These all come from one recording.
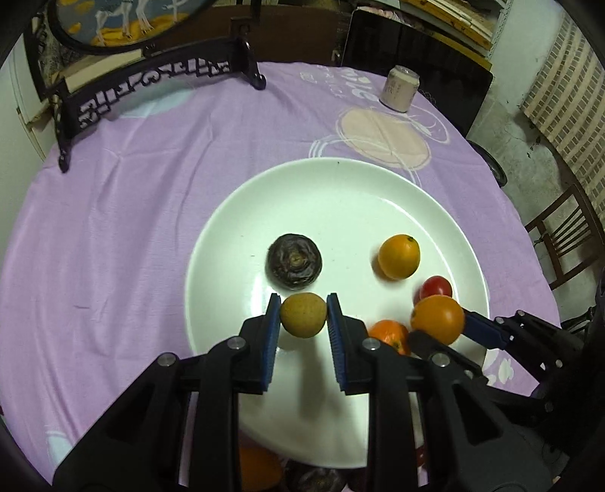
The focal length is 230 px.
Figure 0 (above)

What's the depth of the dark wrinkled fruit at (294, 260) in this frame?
0.161 m

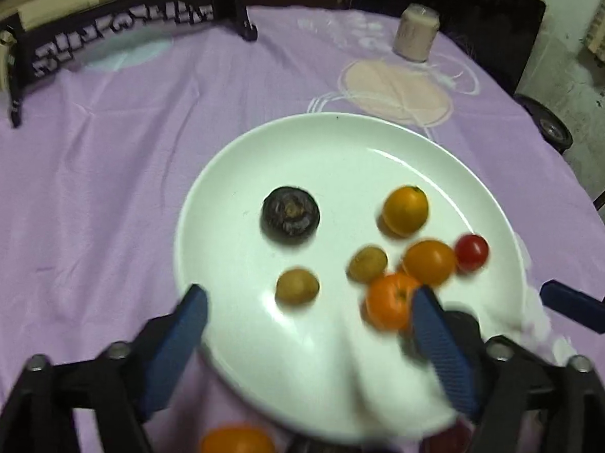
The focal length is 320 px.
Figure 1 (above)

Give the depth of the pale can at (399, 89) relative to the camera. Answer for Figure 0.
0.348 m

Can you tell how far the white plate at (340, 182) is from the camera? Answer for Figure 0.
0.218 m

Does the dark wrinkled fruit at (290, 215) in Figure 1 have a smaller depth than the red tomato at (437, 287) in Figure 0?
no

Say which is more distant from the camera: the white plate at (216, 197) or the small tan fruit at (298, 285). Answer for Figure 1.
the white plate

